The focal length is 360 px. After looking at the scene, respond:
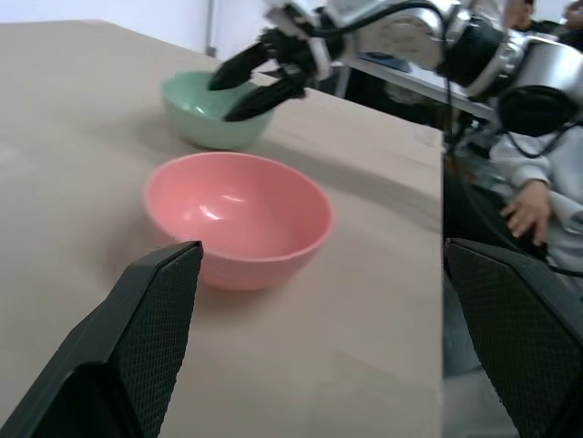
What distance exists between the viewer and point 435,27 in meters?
0.324

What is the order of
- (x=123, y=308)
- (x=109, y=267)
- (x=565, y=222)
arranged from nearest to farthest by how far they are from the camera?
(x=123, y=308) → (x=109, y=267) → (x=565, y=222)

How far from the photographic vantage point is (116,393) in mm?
58

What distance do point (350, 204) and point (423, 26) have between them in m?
0.183

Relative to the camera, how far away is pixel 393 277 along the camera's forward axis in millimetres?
305

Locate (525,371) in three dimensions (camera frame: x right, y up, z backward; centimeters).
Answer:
(4.6, -3.0, -6.9)

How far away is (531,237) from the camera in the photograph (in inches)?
35.74

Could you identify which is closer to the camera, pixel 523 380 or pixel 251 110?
pixel 523 380

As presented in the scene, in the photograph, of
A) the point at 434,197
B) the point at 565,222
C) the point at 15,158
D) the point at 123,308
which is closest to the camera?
the point at 123,308

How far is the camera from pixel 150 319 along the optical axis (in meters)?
0.068

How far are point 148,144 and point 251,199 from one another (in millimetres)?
160

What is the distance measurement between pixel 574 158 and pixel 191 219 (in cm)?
101.6

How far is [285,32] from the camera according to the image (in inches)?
13.22

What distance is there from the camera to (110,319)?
63 millimetres

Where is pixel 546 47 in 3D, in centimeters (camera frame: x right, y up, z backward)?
(23.3, 15.8, -32.4)

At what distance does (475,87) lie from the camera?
351mm

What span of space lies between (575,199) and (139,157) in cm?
101.8

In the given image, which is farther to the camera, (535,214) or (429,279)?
(535,214)

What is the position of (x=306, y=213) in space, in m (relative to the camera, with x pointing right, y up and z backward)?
(0.013, 0.006, -0.303)

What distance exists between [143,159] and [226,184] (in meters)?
0.116

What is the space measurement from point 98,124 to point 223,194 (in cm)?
21.6

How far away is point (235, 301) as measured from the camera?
9.84 inches

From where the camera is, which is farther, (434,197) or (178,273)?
(434,197)
